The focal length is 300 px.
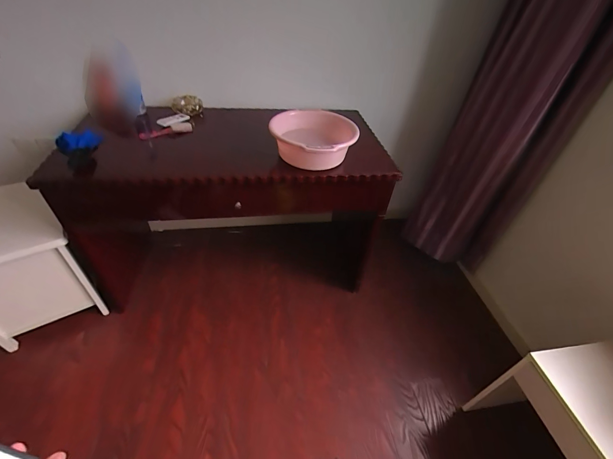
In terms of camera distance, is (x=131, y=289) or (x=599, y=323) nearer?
(x=131, y=289)

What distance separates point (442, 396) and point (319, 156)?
1085 mm

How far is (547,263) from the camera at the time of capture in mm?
1611

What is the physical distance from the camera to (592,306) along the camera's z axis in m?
1.61

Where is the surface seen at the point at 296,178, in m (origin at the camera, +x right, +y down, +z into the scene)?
(-0.033, -0.169, 0.981)

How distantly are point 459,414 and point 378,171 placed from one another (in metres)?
0.99

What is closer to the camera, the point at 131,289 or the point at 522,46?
the point at 522,46

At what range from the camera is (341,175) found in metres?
1.04

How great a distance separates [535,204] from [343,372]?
1.17 m

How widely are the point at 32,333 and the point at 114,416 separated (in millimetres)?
521

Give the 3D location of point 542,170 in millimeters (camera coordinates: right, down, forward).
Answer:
(955, -238, 1204)

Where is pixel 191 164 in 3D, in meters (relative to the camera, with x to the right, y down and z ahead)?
(-0.521, -0.294, 1.355)

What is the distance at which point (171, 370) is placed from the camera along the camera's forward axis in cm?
123.2

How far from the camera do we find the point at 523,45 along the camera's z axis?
0.93 meters

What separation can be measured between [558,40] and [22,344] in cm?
214.1

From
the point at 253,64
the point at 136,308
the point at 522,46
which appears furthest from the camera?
the point at 136,308

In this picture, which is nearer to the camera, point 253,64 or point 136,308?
point 253,64

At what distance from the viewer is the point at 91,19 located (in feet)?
3.25

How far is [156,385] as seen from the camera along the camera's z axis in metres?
1.17

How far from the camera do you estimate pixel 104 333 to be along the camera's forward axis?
51.49 inches

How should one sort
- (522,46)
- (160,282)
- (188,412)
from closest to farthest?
(522,46) → (188,412) → (160,282)

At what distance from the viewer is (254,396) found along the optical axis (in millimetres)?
1199

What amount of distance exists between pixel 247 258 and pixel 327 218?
561 millimetres
